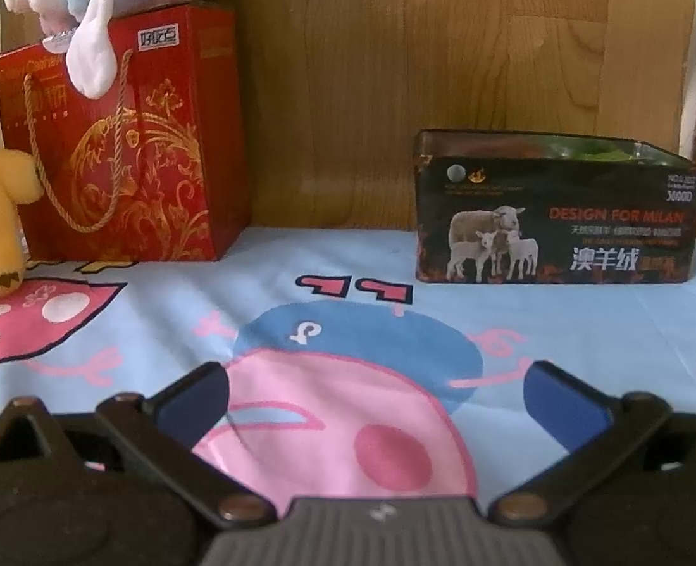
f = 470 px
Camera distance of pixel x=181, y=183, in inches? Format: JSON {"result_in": 12.7}
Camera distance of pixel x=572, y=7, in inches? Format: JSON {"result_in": 12.1}
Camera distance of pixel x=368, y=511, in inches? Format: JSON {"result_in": 2.4}
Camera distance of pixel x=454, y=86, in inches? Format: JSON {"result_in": 14.3}
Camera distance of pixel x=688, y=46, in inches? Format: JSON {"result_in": 11.7}
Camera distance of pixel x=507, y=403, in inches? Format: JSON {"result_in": 7.4}
